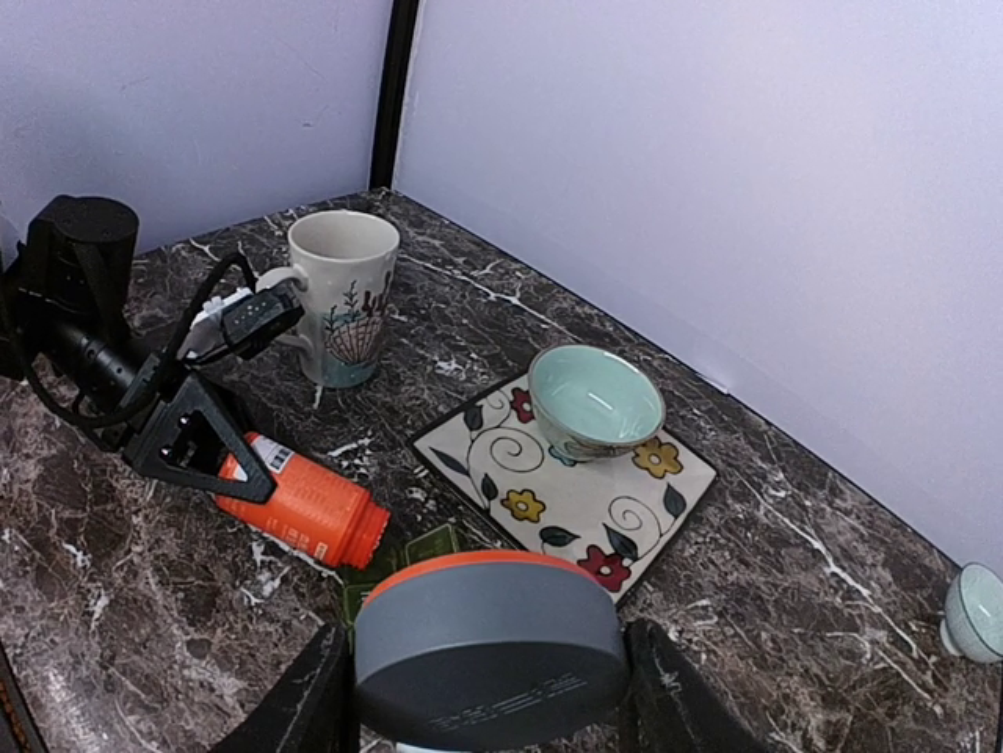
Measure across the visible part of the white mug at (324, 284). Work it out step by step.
Physical span ≈ 15.0 cm
Edges: (307, 375), (339, 210)
Span in pixels = √((339 - 307)² + (375 - 210)²) = 168 px
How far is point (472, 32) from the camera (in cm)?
66.6
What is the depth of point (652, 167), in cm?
58.5
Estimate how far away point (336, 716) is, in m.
0.078
